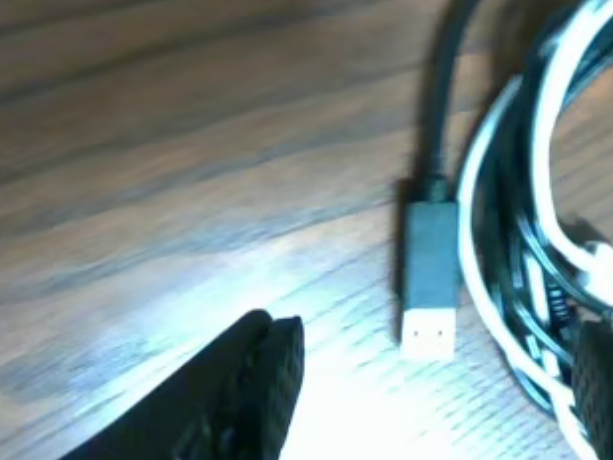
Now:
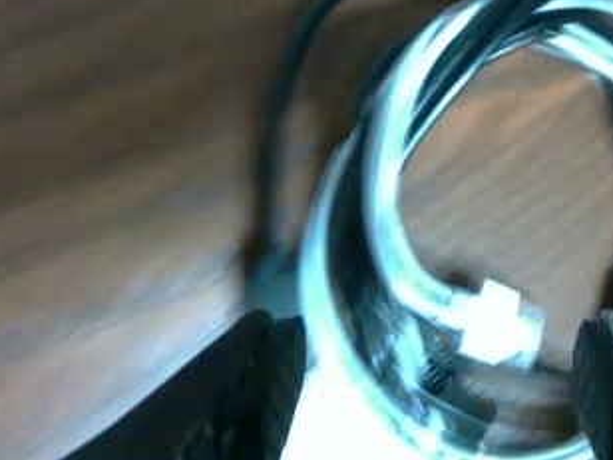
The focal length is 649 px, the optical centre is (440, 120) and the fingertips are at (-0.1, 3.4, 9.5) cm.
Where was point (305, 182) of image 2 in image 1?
[467, 122]
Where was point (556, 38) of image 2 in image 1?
out of view
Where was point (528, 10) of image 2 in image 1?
out of view
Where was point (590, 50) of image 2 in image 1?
out of view
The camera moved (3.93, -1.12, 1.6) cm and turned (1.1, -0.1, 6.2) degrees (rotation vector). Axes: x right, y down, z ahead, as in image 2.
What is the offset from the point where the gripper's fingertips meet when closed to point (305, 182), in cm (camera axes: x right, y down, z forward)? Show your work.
In image 1: (467, 122)
Lens distortion: small
Corrected for the turn = (467, 122) rotated by (-1.1, 0.1, -6.2) degrees = (469, 131)
Parallax in x = 469 - 305 = 164 px
Pixels from centre = 469 - 440 = 29 px
Depth = (focal length × move right - pixels from centre × move ahead) / parallax = (649 × 3.93 - 29 × 1.6) / 164 = (2550.57 - 46.4) / 164 = 2504.17 / 164 = 15.3 cm
Right of the camera = (x - centre x) × depth / focal length = (305 - 440) × 15.3 / 649 = -3.2 cm
Down from the camera = (y - centre y) × depth / focal length = (182 - 120) × 15.3 / 649 = 1.5 cm
From the fingertips = (right, down, depth) - fingertips = (-3.2, 1.5, 15.3) - (-0.1, 3.4, 9.5) = (-3.1, -1.9, 5.8) cm
Between the fingers? no
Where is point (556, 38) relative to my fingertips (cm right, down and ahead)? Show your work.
In image 1: out of view, so can't triangulate
Estimated depth ≈ 16.8 cm
Right of the camera = (x - centre x) × depth / focal length = (556 - 440) × 16.8 / 649 = 3.0 cm
Down from the camera = (y - centre y) × depth / focal length = (38 - 120) × 16.8 / 649 = -2.1 cm
From the fingertips = (right, down, depth) - fingertips = (3.0, -2.1, 16.8) - (-0.1, 3.4, 9.5) = (3.1, -5.5, 7.3) cm
Between the fingers? no
